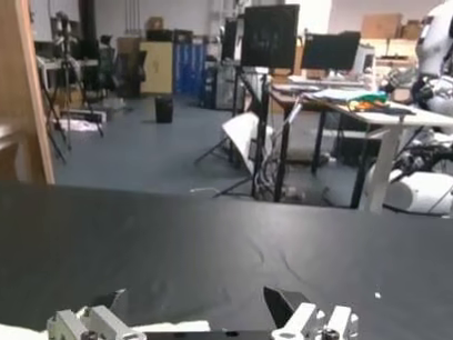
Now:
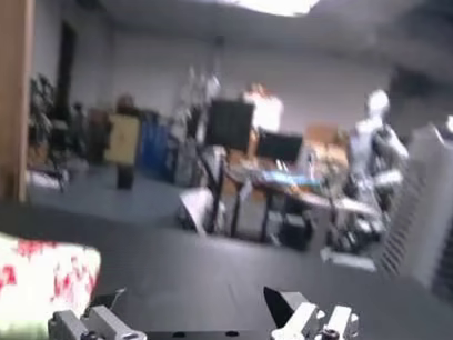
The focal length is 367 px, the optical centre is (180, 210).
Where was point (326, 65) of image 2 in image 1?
out of view
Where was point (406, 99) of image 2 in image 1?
out of view
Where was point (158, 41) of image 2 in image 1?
out of view
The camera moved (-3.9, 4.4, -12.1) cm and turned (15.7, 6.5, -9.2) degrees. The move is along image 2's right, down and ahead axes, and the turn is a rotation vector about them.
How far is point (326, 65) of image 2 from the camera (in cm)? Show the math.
Match in image 1: out of view, so can't triangulate
Depth by eye ≈ 665.8 cm
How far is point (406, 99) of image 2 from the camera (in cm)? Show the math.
Match in image 1: out of view, so can't triangulate
Depth by eye ≈ 668.7 cm
